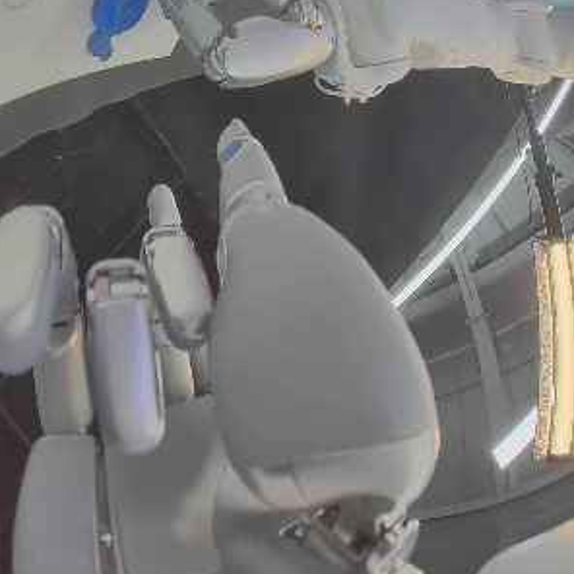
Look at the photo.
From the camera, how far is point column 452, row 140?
88.3 cm.
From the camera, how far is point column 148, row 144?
74.2 cm.
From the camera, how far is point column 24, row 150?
41.1 cm.
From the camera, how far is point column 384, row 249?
117.0 cm.
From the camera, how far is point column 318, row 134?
86.6 cm.
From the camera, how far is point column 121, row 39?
18.6 cm.
